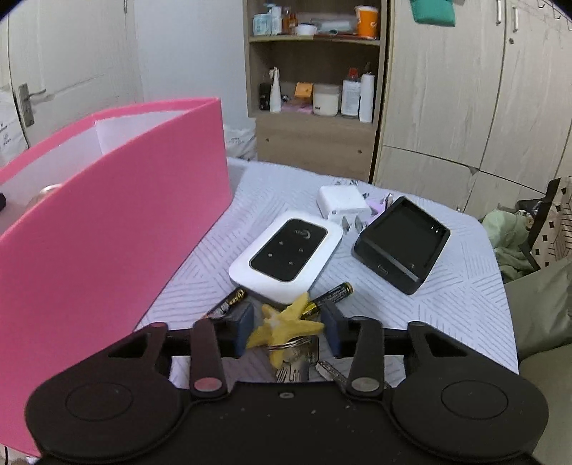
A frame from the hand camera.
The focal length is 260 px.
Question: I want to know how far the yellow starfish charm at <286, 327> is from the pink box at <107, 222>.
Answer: 11.8 centimetres

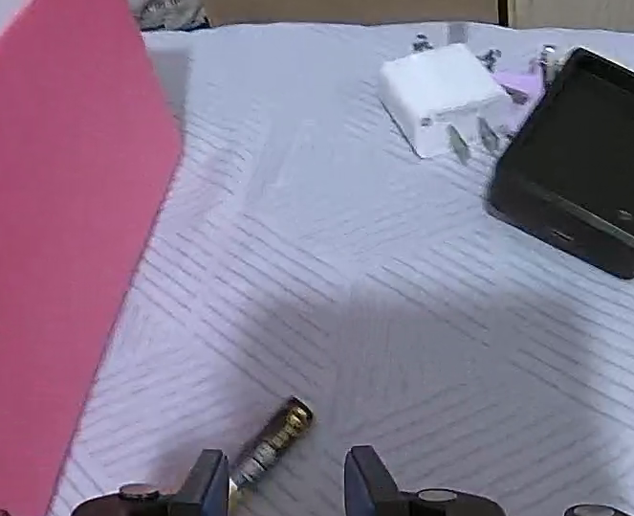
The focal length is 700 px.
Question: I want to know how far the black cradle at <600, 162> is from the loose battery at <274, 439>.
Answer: 14.8 centimetres

